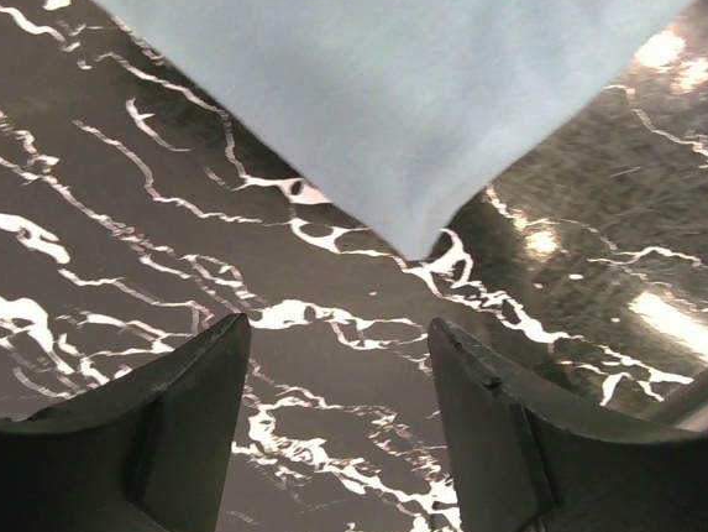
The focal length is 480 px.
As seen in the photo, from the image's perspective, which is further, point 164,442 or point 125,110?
point 125,110

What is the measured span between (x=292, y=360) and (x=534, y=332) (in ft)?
0.379

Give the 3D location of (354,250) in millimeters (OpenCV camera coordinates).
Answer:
(0, -7, 205)

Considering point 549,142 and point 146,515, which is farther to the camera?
point 549,142

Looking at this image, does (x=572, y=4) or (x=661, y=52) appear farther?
(x=661, y=52)

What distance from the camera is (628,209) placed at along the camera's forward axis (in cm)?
18.6

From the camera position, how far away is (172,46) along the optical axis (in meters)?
0.154

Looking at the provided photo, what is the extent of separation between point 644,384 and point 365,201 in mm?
167

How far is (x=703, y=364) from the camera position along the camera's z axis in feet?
0.717

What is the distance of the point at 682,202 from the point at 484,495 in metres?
0.149

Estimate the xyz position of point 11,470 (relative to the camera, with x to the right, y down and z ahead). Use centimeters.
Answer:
(-3.5, 2.1, 4.7)

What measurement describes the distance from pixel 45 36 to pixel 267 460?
9.21 inches

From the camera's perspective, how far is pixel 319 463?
0.910 feet

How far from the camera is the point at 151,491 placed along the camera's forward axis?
3.05 inches

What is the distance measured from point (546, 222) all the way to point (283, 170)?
0.348ft

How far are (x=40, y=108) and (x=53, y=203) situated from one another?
0.041 metres

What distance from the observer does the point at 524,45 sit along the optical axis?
0.138 m

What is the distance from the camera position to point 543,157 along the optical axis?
7.04 inches

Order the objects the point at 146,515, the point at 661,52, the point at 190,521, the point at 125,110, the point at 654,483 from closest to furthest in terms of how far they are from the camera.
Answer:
the point at 654,483 < the point at 146,515 < the point at 190,521 < the point at 661,52 < the point at 125,110

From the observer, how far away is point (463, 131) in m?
0.148

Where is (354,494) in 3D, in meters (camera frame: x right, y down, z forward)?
(0.000, 0.138, 0.289)

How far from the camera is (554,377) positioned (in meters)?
0.230

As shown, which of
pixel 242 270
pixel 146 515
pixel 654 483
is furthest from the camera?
pixel 242 270
